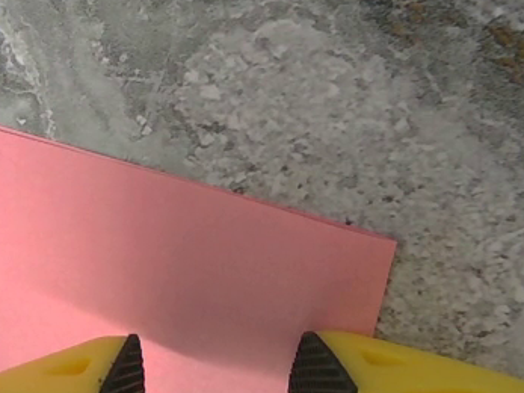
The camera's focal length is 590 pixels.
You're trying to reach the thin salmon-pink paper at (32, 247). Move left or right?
left
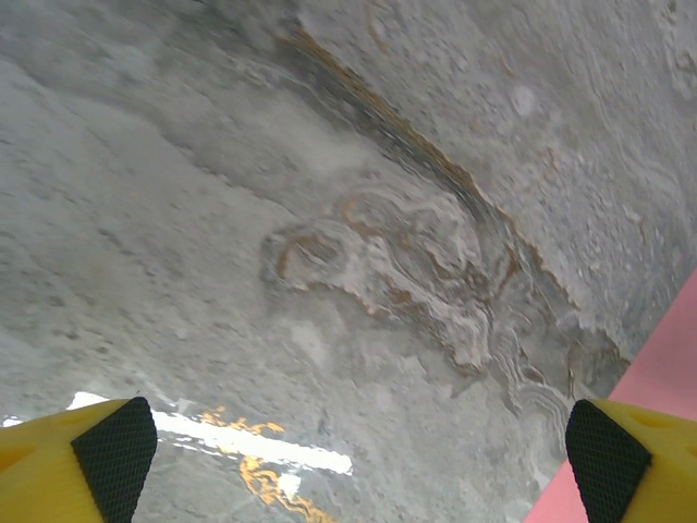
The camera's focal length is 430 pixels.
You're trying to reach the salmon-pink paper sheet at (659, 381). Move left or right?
right
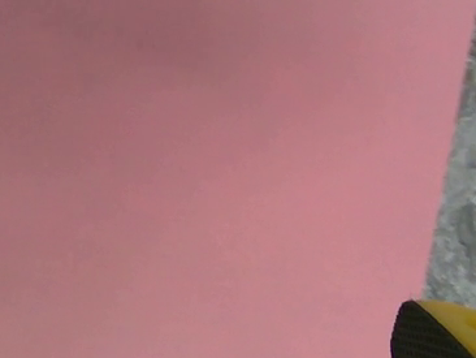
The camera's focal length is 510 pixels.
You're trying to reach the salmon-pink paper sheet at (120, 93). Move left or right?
left
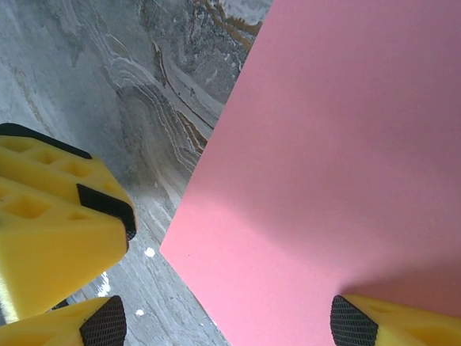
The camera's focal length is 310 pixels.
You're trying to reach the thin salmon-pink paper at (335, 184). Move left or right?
right
